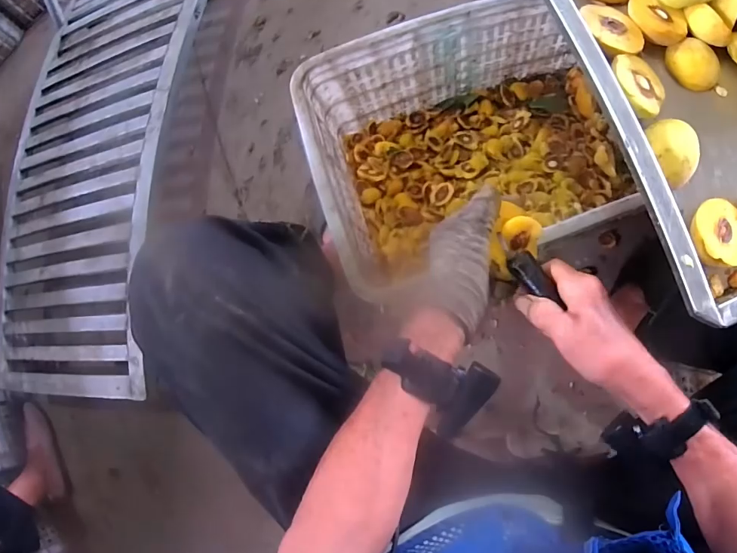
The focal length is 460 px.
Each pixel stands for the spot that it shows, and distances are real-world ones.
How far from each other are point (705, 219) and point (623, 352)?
5.83 inches

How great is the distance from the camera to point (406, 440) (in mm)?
353

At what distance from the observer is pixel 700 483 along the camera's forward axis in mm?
270

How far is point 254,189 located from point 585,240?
25.30 inches

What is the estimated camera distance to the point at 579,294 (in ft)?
1.158

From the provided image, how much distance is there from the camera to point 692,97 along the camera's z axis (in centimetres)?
37.2

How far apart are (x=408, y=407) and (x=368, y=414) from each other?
32mm

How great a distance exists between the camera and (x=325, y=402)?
38.0cm

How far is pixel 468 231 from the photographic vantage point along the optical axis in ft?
1.291

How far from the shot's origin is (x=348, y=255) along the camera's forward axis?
1.840 feet

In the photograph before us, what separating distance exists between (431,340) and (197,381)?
194mm

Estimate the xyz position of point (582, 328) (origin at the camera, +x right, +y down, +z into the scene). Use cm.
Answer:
(16.9, 4.1, 33.8)

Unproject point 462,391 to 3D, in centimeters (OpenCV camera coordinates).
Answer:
(8.0, 10.0, 38.9)

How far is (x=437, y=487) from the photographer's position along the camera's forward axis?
1.306ft

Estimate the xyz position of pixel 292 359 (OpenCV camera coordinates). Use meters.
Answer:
(-0.063, 0.064, 0.364)

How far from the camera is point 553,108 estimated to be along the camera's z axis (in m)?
0.776
